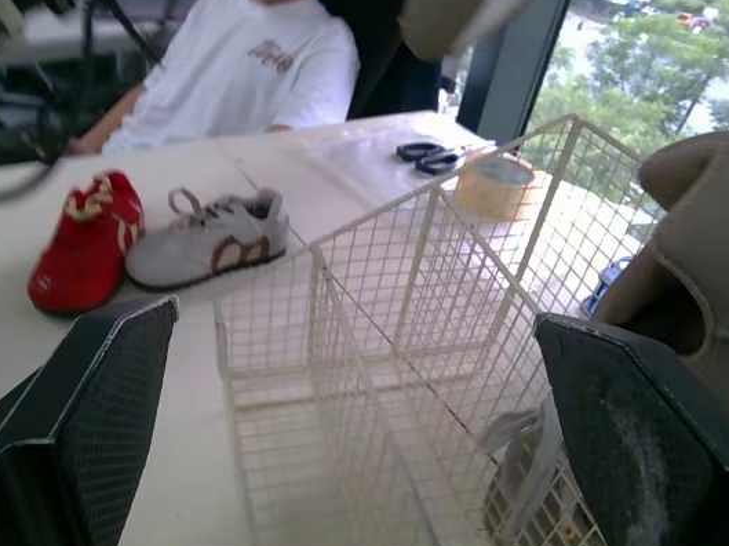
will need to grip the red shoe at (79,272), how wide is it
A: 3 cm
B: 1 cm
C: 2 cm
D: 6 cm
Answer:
D: 6 cm
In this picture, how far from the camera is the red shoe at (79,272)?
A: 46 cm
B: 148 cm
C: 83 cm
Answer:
A: 46 cm
